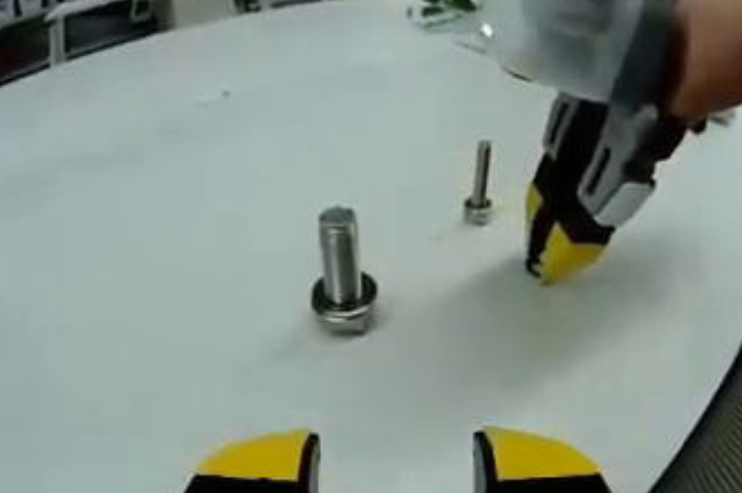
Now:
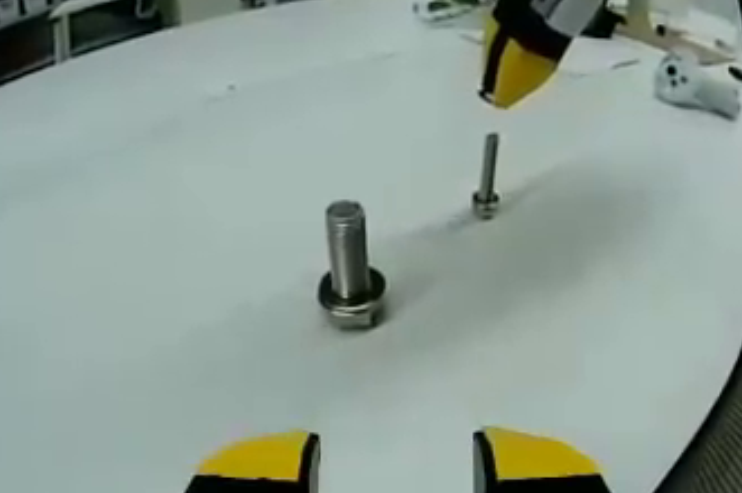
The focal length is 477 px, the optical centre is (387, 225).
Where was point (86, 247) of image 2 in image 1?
[80, 251]
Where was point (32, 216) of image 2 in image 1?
[26, 220]
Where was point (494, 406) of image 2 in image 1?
[489, 408]
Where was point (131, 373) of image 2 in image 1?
[124, 377]
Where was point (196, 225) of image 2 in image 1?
[189, 230]
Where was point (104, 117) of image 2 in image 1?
[98, 121]
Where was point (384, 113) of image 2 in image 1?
[377, 118]
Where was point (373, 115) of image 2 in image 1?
[366, 121]
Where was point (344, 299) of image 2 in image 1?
[336, 304]
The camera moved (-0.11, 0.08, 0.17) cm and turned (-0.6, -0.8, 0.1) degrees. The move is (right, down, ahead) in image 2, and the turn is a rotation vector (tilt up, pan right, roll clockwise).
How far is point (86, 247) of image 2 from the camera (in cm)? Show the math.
Same point in image 1: (80, 251)
Lens distortion: too large to triangulate
Depth ≈ 31.0 cm
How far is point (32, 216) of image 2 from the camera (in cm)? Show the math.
Same point in image 1: (26, 220)
Lens distortion: too large to triangulate
Depth ≈ 34.6 cm
